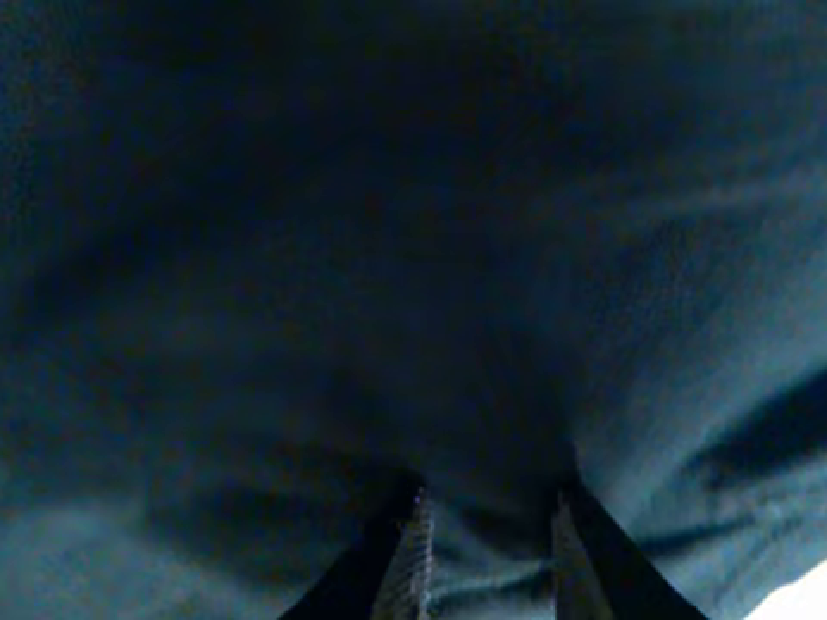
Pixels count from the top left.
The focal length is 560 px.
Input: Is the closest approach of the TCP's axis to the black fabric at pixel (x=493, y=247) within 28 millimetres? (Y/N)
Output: N
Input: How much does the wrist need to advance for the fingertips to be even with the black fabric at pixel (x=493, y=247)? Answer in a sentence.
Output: Ignoring sideways offset, the black fabric at pixel (x=493, y=247) is ahead of the fingertips along the gripper's pointing direction by 8 millimetres.
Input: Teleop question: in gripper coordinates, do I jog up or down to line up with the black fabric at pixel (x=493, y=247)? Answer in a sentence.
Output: To aim directly at the black fabric at pixel (x=493, y=247), the end effector must shift, in its own frame, up.
